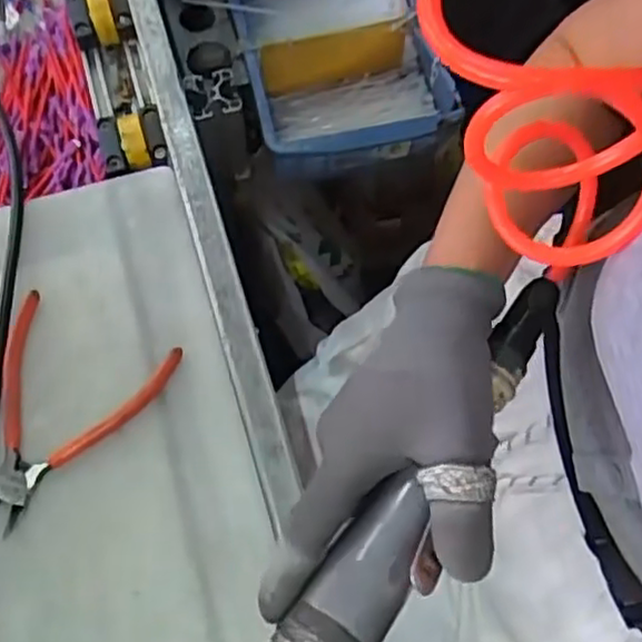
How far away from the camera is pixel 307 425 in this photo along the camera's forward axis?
23.82 inches

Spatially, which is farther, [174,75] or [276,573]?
[174,75]

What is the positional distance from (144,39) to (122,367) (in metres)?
0.260

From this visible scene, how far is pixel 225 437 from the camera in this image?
18.57 inches

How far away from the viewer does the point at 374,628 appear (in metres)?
0.326

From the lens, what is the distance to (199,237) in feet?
1.671

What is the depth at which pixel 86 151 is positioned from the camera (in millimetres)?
593

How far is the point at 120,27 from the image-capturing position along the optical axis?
611 millimetres

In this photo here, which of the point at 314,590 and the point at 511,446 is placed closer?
the point at 314,590

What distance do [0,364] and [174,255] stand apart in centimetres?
13.3

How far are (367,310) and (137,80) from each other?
268mm

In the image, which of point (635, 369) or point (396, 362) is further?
point (396, 362)

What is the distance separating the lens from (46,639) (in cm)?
42.2

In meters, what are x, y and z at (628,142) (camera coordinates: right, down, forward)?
(0.126, -0.073, 0.300)

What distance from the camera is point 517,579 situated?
0.453 meters

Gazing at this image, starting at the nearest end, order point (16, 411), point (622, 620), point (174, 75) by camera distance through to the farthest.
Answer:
point (622, 620)
point (16, 411)
point (174, 75)

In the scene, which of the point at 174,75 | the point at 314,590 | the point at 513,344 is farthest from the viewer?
the point at 174,75

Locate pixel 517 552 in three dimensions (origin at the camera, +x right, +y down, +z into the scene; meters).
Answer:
(0.118, 0.138, 0.453)

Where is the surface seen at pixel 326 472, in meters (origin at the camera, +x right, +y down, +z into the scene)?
(0.002, 0.067, 0.335)

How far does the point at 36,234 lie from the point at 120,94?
0.571 feet

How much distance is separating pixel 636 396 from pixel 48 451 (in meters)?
0.336

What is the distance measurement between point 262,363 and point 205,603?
0.474 ft

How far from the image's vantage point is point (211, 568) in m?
0.445
